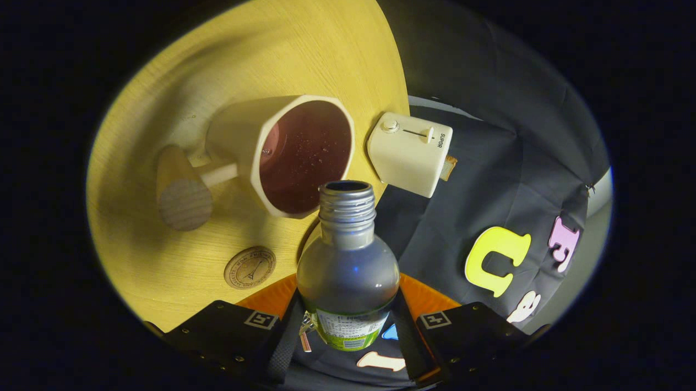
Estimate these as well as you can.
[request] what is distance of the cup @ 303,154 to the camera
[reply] 15.8 centimetres
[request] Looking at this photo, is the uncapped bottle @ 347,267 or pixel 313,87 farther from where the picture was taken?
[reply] Pixel 313,87
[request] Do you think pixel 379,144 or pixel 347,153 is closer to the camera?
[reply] Pixel 347,153
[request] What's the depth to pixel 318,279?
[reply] 8.9 centimetres
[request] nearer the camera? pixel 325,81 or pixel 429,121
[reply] Pixel 325,81
